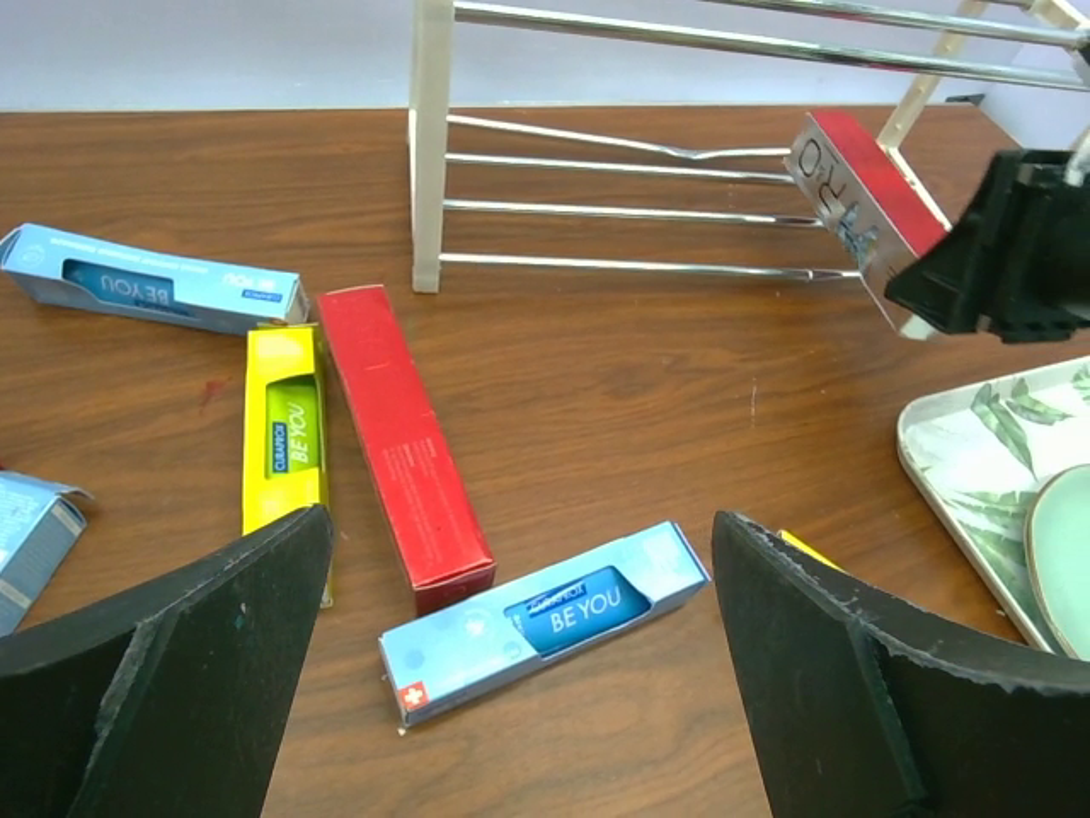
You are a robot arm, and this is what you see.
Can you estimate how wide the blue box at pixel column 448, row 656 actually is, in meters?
0.043

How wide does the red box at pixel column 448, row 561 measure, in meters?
0.040

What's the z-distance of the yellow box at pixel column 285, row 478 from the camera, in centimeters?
33.0

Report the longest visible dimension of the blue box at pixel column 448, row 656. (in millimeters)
161

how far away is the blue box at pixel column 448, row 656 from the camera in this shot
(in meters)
0.296

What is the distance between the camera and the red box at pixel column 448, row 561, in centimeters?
30.6

